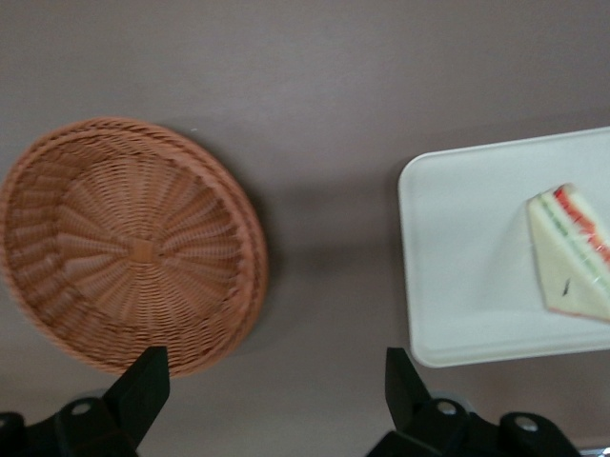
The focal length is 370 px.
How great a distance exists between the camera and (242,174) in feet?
1.357

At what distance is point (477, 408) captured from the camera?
490 millimetres

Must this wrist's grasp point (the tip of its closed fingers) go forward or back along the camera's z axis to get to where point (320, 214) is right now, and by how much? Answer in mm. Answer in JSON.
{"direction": "forward", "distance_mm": 260}

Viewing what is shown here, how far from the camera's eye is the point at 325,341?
47.0cm

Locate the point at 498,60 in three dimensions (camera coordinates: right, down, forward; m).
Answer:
(0.194, -0.176, 0.373)

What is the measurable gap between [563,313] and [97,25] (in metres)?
0.616

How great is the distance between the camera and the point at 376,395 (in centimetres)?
49.0

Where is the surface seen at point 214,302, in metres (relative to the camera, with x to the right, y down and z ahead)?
(-0.111, 0.082, 0.442)

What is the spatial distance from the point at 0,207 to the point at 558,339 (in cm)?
65.0

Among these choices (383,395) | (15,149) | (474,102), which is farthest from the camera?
(383,395)

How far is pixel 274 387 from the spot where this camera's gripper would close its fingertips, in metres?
0.363

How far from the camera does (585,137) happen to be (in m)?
0.390

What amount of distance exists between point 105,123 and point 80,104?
0.273ft

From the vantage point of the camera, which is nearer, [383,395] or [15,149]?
[15,149]

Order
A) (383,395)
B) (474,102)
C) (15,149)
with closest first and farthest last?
(474,102)
(15,149)
(383,395)

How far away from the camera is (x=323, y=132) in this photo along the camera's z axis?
399mm

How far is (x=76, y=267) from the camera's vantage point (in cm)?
44.1

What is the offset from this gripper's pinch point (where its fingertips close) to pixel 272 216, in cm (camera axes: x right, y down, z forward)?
(-2.9, -7.2, 26.2)

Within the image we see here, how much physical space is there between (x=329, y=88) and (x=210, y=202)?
0.178 m

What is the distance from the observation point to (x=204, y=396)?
500mm

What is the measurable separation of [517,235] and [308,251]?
240 millimetres

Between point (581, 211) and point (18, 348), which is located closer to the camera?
point (581, 211)

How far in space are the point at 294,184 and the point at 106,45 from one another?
0.798 ft

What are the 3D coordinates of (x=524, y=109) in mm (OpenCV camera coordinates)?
(228, -131, 385)

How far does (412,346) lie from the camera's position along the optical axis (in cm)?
46.2

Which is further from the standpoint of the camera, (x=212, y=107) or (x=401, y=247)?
(x=401, y=247)

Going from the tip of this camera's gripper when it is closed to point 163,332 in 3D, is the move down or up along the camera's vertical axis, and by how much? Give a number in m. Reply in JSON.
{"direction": "down", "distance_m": 0.071}
